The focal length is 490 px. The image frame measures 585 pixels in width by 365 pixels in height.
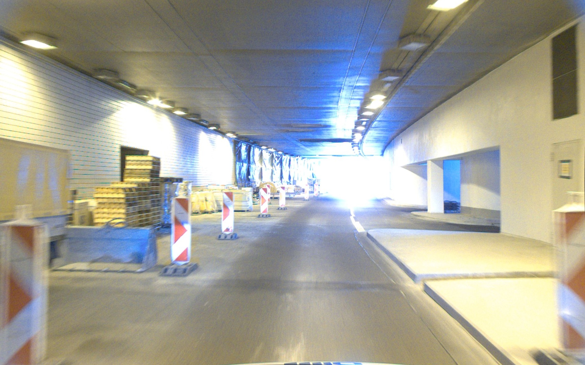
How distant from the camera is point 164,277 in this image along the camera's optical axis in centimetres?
764

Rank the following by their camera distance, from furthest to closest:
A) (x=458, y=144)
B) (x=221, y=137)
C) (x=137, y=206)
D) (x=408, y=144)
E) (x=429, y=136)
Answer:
(x=221, y=137) > (x=408, y=144) > (x=429, y=136) > (x=458, y=144) > (x=137, y=206)

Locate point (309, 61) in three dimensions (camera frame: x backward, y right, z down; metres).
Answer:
(-12.78, 0.31, -2.93)

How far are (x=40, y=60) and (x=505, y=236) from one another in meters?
12.1

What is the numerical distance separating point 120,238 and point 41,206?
240cm

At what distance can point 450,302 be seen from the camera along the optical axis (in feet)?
19.3

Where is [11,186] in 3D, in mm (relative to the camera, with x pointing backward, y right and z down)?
(-5576, -3237, 74)

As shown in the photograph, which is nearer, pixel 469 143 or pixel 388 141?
pixel 469 143

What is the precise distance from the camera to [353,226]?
1650cm

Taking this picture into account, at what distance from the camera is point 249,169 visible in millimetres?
41451

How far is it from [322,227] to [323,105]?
603 centimetres

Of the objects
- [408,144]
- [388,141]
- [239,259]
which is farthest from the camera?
[388,141]

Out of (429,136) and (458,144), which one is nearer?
(458,144)

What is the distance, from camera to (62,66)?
42.4 feet

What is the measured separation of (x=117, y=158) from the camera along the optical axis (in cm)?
1667

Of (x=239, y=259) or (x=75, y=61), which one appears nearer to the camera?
(x=239, y=259)

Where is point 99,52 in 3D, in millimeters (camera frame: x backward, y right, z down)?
(-12156, -4896, -2996)

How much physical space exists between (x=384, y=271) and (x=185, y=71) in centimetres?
850

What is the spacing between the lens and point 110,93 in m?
16.1

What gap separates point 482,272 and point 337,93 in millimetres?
10937

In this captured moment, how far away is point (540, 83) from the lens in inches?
429

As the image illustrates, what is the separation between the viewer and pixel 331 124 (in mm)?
27249

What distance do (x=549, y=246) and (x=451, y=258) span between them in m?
2.72
